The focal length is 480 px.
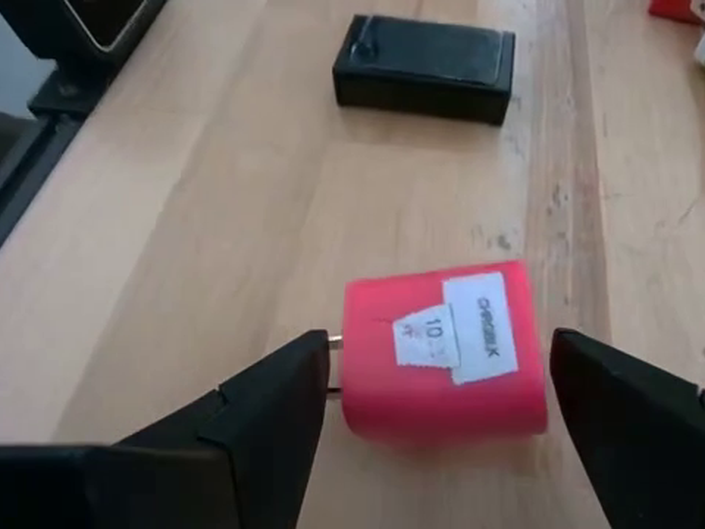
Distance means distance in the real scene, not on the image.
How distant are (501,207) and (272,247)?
0.240 feet

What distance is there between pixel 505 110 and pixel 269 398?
13.3 cm

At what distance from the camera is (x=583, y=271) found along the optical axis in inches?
5.27

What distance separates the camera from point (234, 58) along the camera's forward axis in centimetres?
19.4

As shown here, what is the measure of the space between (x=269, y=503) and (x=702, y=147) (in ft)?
0.57

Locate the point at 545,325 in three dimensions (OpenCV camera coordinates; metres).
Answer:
(0.054, 0.017, 0.127)

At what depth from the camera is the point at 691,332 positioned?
122mm

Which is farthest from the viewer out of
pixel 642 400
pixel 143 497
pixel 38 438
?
pixel 38 438

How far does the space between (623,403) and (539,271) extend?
6.6 centimetres

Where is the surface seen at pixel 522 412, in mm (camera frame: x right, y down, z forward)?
(33, 28, 89)

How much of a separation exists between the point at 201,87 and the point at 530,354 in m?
0.16

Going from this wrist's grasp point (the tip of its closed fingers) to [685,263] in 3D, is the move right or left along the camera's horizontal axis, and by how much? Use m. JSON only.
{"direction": "right", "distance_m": 0.079}

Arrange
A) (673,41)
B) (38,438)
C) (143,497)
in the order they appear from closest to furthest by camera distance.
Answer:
1. (143,497)
2. (38,438)
3. (673,41)

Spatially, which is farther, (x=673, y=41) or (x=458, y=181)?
(x=673, y=41)

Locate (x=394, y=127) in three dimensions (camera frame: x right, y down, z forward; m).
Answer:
(0.015, -0.049, 0.169)

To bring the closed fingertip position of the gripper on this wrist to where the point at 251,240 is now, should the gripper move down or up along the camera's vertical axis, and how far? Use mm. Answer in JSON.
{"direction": "up", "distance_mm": 26}

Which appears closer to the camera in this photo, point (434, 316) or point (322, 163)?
point (434, 316)

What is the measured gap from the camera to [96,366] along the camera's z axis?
0.436ft

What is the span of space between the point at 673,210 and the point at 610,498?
10.3cm

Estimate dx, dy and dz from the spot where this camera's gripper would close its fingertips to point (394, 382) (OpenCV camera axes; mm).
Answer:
(-12, 4, -16)

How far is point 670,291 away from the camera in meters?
0.13

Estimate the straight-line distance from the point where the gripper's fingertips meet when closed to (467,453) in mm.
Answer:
29

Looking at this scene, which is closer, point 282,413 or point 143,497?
point 143,497

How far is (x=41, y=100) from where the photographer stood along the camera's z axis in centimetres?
18.1

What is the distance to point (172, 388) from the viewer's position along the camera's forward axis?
12.8cm

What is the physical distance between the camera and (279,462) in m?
0.08

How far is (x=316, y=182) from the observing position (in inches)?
6.26
